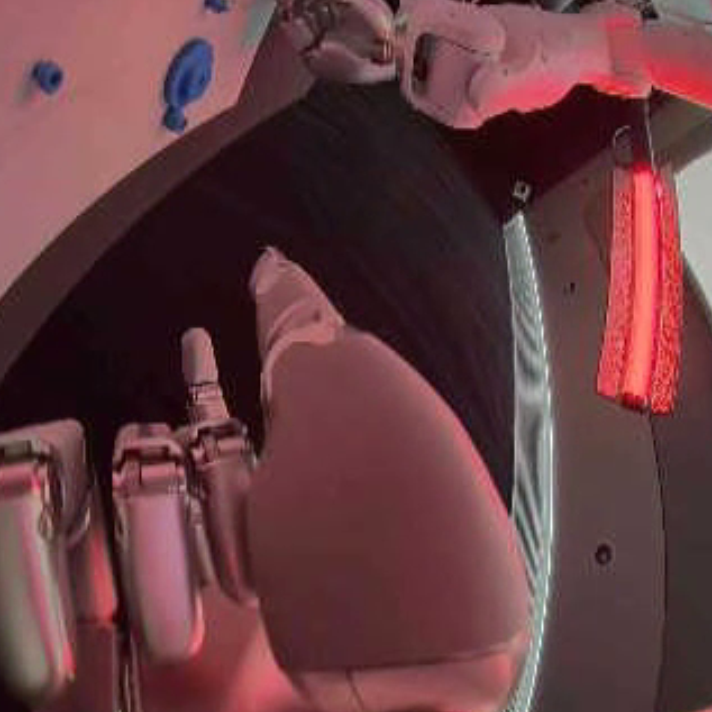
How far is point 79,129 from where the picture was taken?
136mm

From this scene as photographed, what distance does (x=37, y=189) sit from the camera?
12.3 cm

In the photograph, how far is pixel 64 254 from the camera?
20.1 cm

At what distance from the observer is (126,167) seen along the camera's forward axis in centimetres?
22.2
